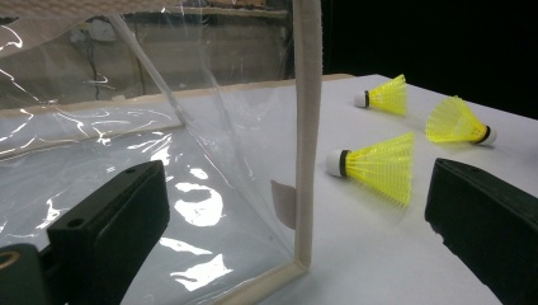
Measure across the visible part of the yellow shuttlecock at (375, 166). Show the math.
True span ≈ 7.7 cm
Edge pixels: (326, 164), (411, 168)
Span in the image = √((411 − 326)² + (168 − 164)²) = 85 px
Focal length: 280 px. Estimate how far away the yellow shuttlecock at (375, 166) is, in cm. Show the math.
Depth = focal length × true span / span in the image = 280 × 7.7 / 85 = 25.4 cm
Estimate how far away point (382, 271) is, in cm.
18.5
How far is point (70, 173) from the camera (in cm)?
24.9
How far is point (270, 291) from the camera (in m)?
0.165
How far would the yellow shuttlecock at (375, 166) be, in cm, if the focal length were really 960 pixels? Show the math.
Depth = focal length × true span / span in the image = 960 × 7.7 / 85 = 87.0 cm
